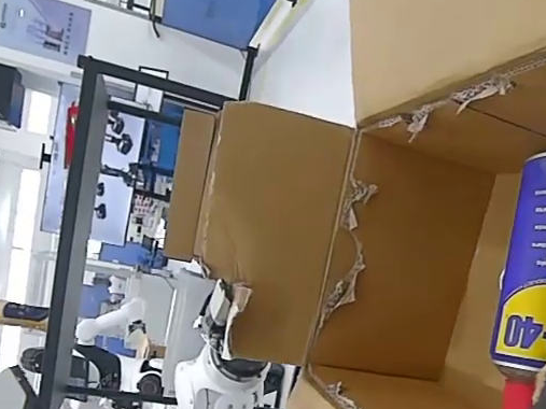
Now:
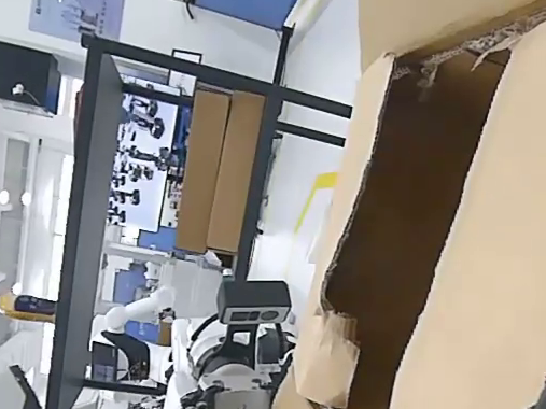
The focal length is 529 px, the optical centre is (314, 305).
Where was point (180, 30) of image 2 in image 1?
[145, 47]
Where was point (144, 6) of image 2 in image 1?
[111, 23]
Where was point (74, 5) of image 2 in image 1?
[39, 21]
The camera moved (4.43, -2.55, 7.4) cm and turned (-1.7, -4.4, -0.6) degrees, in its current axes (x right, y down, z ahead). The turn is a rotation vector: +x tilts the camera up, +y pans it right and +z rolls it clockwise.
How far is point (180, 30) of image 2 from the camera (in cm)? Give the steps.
Same point in image 1: (145, 47)
Lens distortion: too large to triangulate
Depth by eye ~ 364.2 cm
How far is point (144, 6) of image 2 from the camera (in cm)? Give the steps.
Same point in image 1: (111, 23)
Lens distortion: too large to triangulate
Depth by eye ~ 356.0 cm
